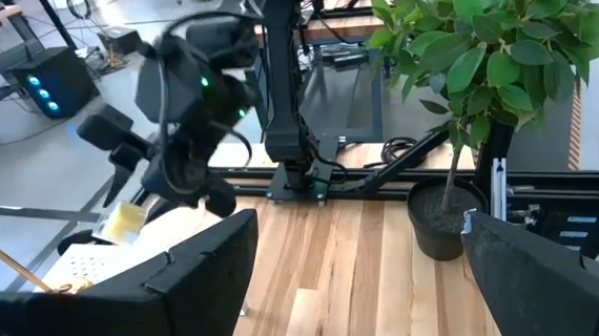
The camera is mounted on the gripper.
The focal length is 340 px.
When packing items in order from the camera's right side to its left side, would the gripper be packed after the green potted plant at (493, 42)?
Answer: Yes
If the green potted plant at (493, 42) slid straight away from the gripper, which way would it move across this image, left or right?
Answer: Right
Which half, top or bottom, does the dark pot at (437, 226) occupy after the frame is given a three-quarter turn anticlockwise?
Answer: Bottom
